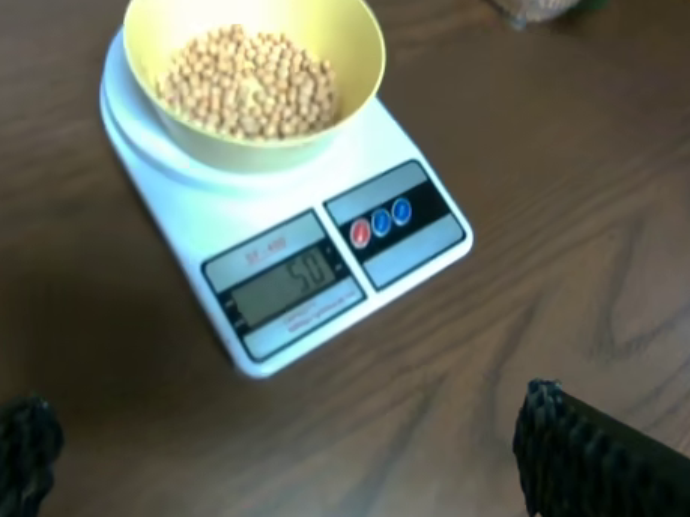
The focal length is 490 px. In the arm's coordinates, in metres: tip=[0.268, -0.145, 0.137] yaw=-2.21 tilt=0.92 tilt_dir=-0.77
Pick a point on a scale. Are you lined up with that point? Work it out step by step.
Scale: pixel (406, 262)
Where the gripper would land if lowered vertically: (235, 457)
Error right in the image ≈ 0.086 m
Error up in the image ≈ 0.097 m
Image right, in the arm's axes = (cos(yaw), sin(yaw)) = (cos(-2.21), sin(-2.21)) = (-0.597, -0.803)
Image up, in the arm's axes = (-sin(yaw), cos(yaw)) = (0.803, -0.597)
Move = error right × image right + error up × image up = 0.086 × (-0.597, -0.803) + 0.097 × (0.803, -0.597) = (0.027, -0.127) m
Goal = tip + move = (0.268, -0.145) + (0.027, -0.127) = (0.295, -0.272) m
Length of the move = √(0.027² + (-0.127)²) = 0.130 m
Lined up (within 0.02 m)? 0.130 ≥ 0.02, so no
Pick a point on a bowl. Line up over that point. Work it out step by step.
Bowl: pixel (257, 23)
Where the gripper would land if lowered vertically: (235, 457)
Error right in the image ≈ -0.002 m
Error up in the image ≈ 0.221 m
Image right, in the arm's axes = (cos(yaw), sin(yaw)) = (cos(-2.21), sin(-2.21)) = (-0.597, -0.803)
Image up, in the arm's axes = (-sin(yaw), cos(yaw)) = (0.803, -0.597)
Move = error right × image right + error up × image up = -0.002 × (-0.597, -0.803) + 0.221 × (0.803, -0.597) = (0.179, -0.130) m
Goal = tip + move = (0.268, -0.145) + (0.179, -0.130) = (0.447, -0.275) m
Length of the move = √(0.179² + (-0.130)²) = 0.221 m
Lined up before the move (within 0.02 m)? 0.221 ≥ 0.02, so no
